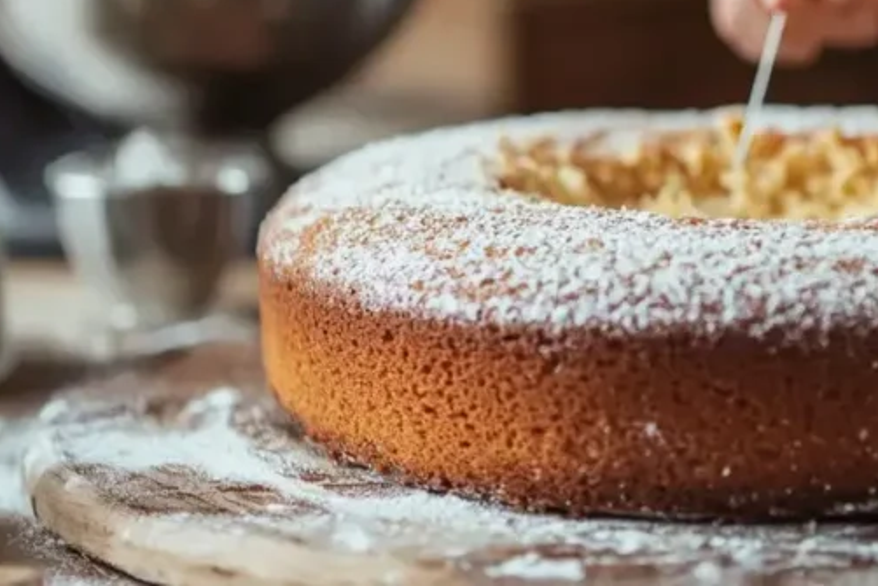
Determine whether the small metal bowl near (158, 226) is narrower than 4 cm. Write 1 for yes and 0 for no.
0
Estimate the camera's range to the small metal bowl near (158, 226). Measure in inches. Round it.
Depth: 44 in.
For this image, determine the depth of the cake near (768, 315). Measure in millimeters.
About 882 mm from the camera.
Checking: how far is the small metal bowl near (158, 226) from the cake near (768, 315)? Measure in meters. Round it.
I'd say 0.31 m.
